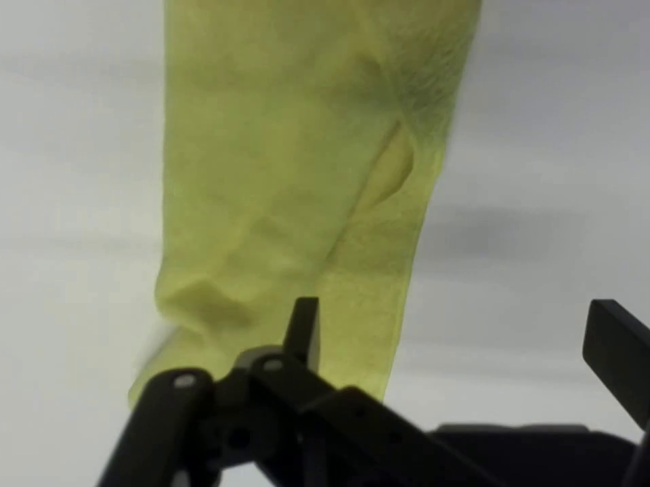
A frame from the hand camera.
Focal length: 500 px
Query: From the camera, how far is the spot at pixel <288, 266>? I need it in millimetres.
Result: approximately 295 mm
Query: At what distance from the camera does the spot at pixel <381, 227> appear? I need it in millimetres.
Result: approximately 279 mm
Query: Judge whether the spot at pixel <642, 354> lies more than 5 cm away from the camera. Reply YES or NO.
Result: YES
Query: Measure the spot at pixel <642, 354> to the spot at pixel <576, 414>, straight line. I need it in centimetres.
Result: approximately 28.1 cm
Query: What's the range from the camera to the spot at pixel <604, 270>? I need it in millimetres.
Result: approximately 294 mm
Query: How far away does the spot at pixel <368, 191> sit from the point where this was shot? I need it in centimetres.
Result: approximately 26.8 cm
